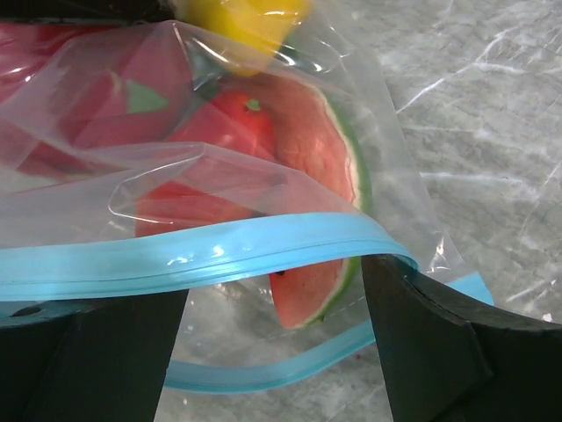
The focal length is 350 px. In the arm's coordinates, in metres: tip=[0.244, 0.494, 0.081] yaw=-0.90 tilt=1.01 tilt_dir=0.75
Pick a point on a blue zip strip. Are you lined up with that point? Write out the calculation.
Blue zip strip: pixel (190, 377)
Going straight down, the gripper lands at: (275, 252)
Gap right in the picture ≈ -0.062 m
Gap up in the picture ≈ -0.075 m
Picture right, in the arm's axes = (cos(yaw), sin(yaw)) = (cos(-0.90), sin(-0.90)) = (0.622, -0.783)
Picture up, in the arm's axes = (-sin(yaw), cos(yaw)) = (0.783, 0.622)
Move = gap right × picture right + gap up × picture up = -0.062 × (0.622, -0.783) + (-0.075) × (0.783, 0.622) = (-0.097, 0.002) m
Goal = tip + move = (0.244, 0.494) + (-0.097, 0.002) = (0.147, 0.496) m
Distance to move = √((-0.097)² + 0.002²) = 0.097 m
Lined up (within 0.02 m)? 0.097 ≥ 0.02, so no
